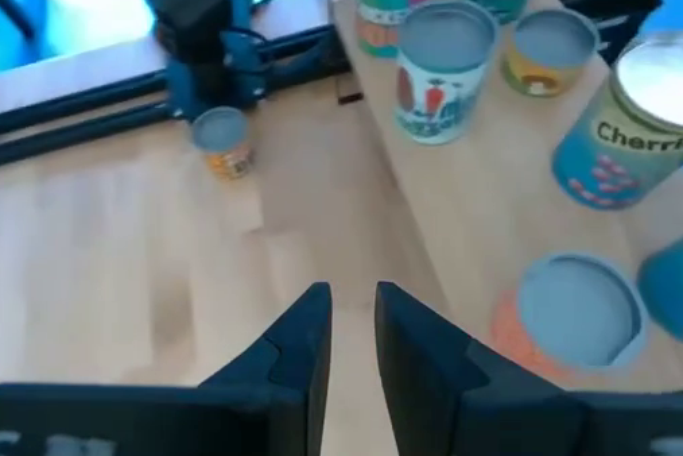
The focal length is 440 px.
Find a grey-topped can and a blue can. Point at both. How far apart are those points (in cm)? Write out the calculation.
Grey-topped can: at (447, 30), depth ≈ 29.1 cm
Blue can: at (660, 111), depth ≈ 22.8 cm
Offset in the image plane ≈ 11.7 cm
Depth offset = 29.1 - 22.8 = 6.3 cm
Straight-line distance = √(offset in the image plane² + depth offset²) = √(11.7² + 6.3²) = 13.3 cm
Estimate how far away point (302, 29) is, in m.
0.62
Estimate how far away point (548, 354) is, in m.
0.22
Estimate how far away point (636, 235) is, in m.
0.30
